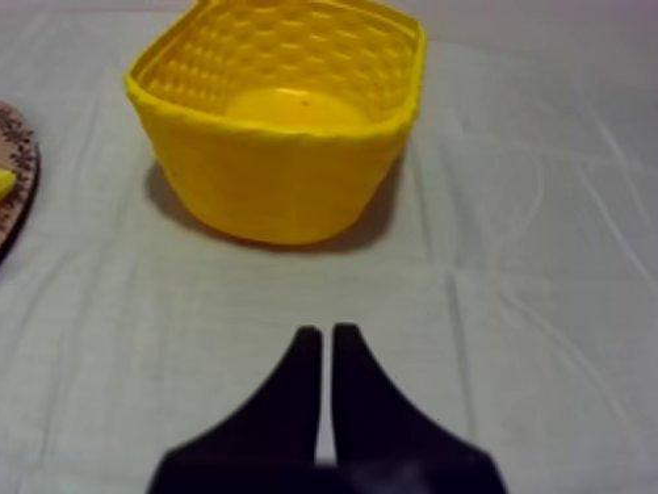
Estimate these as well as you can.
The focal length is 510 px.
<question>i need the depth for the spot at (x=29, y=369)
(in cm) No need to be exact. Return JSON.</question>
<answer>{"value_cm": 26}</answer>
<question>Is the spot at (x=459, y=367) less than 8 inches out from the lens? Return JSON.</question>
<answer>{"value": false}</answer>
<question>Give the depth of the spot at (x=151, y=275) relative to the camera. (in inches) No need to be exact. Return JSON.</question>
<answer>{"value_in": 12}</answer>
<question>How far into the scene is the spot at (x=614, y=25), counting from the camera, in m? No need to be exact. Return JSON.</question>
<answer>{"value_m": 0.56}</answer>
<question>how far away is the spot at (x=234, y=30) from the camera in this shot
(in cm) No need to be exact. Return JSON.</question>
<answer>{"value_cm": 40}</answer>
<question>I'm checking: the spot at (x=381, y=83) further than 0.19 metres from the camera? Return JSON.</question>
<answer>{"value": true}</answer>
